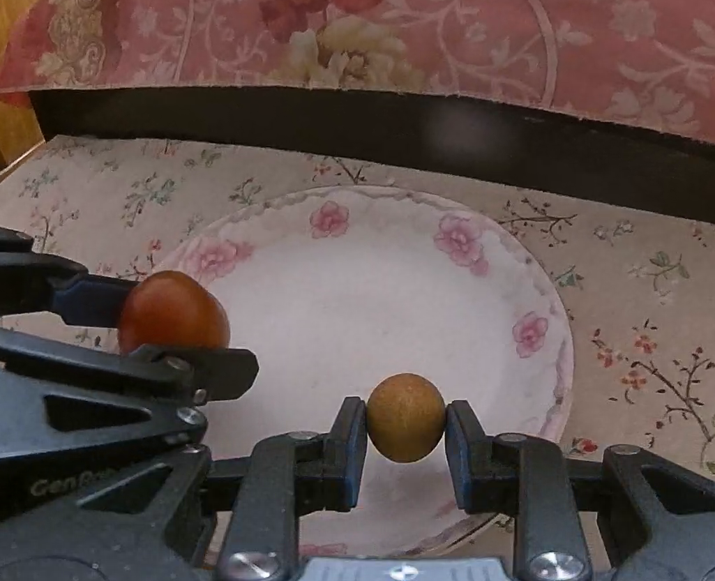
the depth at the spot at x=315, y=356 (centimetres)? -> 21.6 centimetres
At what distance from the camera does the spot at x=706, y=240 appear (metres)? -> 0.232 metres
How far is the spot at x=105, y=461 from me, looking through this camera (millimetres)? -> 90 millimetres
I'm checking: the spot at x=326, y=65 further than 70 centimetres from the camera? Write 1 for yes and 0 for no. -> 0
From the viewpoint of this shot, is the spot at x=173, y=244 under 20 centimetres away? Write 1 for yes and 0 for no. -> 0
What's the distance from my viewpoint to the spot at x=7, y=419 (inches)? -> 3.1 inches
